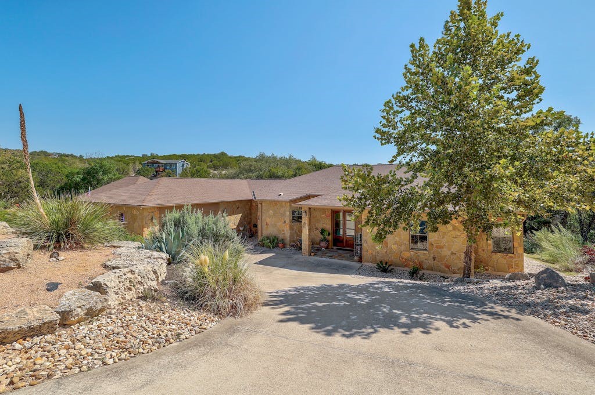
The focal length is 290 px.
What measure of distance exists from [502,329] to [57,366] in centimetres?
706

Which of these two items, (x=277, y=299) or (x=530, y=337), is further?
(x=277, y=299)

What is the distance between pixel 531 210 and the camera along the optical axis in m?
7.99

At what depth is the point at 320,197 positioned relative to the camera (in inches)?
548

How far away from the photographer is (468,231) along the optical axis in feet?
28.0

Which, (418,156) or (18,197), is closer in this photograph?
(418,156)

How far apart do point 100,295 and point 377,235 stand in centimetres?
647

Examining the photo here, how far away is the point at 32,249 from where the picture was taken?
625cm

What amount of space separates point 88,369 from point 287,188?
47.3 feet

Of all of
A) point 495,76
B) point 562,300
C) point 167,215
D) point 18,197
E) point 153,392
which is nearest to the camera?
point 153,392

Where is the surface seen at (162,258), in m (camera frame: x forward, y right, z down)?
(6.87, -3.22, 1.45)

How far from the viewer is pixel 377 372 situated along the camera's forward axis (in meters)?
3.91

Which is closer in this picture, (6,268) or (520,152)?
(6,268)

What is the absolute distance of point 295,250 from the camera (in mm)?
14875

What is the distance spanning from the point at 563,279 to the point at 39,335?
11260 mm

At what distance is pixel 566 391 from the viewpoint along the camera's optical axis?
11.7 feet

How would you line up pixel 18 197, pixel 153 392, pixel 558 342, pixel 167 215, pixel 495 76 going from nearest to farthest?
1. pixel 153 392
2. pixel 558 342
3. pixel 495 76
4. pixel 167 215
5. pixel 18 197

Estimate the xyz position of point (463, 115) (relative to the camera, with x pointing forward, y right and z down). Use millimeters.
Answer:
(7207, 4163, -2049)

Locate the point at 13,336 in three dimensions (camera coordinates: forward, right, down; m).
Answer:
(3.76, -3.71, 1.82)

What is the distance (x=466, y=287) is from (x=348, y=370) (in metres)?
6.11

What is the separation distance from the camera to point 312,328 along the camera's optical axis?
5328mm

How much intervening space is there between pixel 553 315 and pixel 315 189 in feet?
38.4

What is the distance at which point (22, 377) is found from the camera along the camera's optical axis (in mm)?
3398
